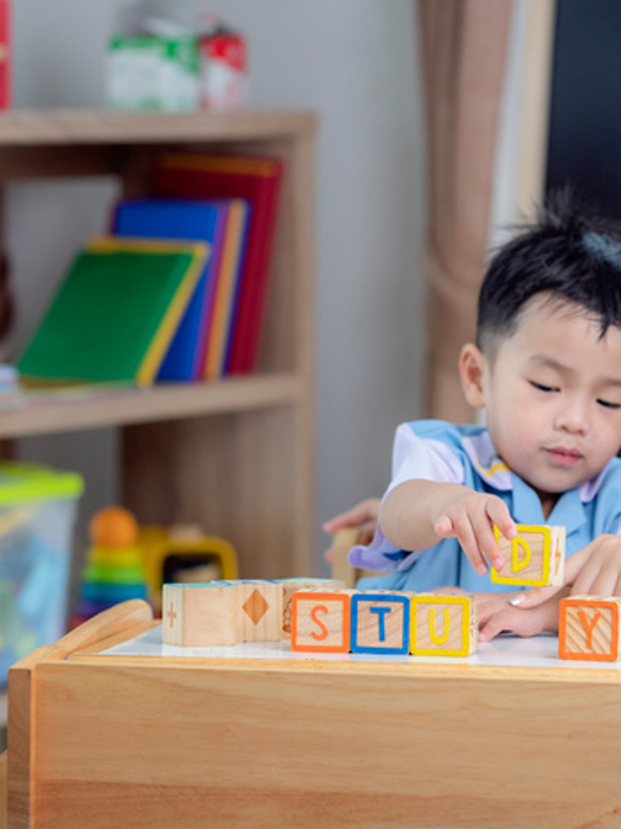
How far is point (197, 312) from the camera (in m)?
3.355
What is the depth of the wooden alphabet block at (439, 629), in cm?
202.0
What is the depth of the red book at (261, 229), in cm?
346.3
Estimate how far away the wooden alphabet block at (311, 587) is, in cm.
208.8
